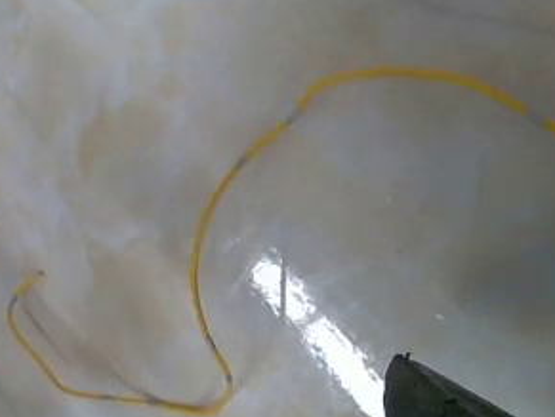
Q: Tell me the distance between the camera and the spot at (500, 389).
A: The spot at (500, 389) sits about 16.6 cm away.
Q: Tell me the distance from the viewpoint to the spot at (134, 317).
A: Somewhere near 20.5 cm.
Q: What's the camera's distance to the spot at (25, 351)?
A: Maybe 22.9 cm.
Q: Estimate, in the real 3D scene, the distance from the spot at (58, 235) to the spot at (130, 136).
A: About 4.1 cm.
